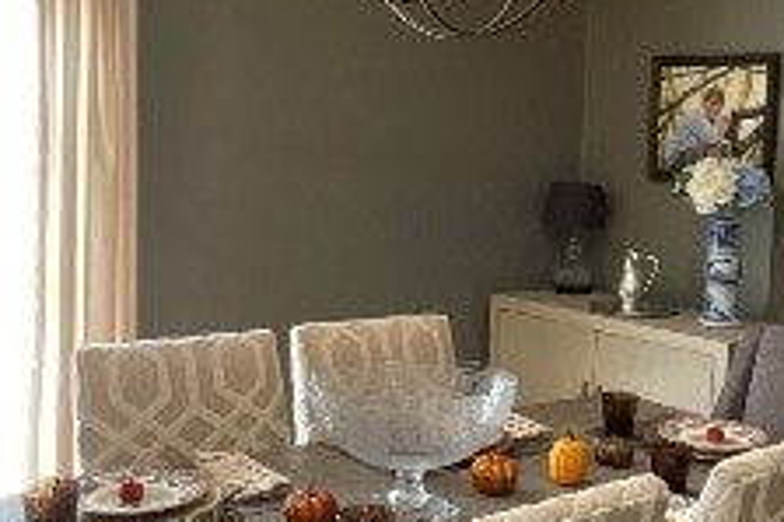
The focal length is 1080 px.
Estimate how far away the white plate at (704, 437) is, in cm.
247.3
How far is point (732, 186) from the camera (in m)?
3.667
